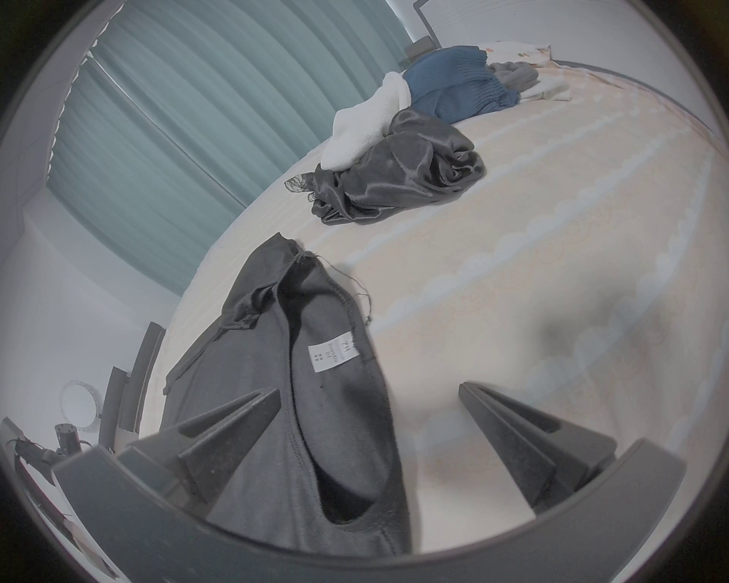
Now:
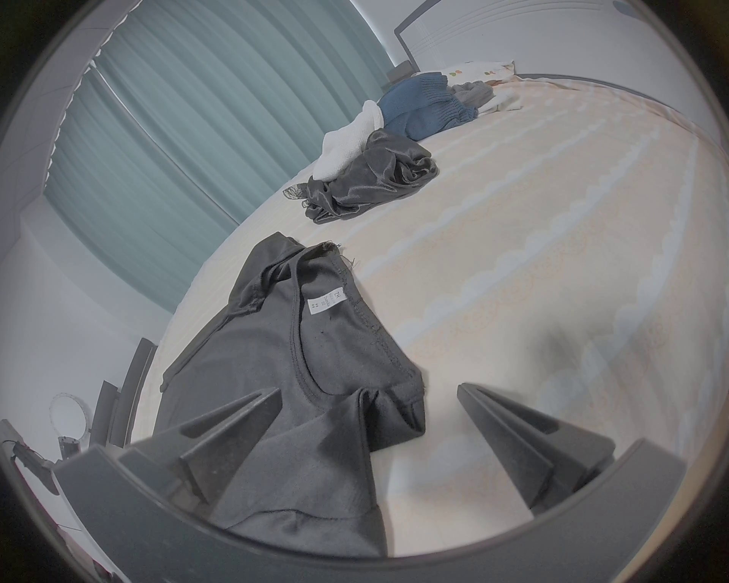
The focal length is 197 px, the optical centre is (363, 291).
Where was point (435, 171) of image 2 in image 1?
[482, 170]
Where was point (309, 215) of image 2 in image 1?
[316, 212]
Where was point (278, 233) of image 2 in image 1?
[278, 236]
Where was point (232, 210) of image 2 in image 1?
[239, 192]
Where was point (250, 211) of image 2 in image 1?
[257, 194]
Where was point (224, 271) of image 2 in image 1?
[226, 265]
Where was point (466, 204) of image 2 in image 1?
[531, 232]
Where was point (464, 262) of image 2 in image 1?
[532, 335]
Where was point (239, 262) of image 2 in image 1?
[240, 257]
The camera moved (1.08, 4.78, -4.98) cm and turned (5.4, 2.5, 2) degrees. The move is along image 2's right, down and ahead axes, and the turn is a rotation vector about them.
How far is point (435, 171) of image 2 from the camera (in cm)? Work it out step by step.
In image 1: (482, 170)
Lens distortion: too large to triangulate
Estimated depth ≈ 21.4 cm
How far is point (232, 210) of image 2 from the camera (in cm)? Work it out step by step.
In image 1: (239, 192)
Lens distortion: too large to triangulate
Estimated depth ≈ 137.6 cm
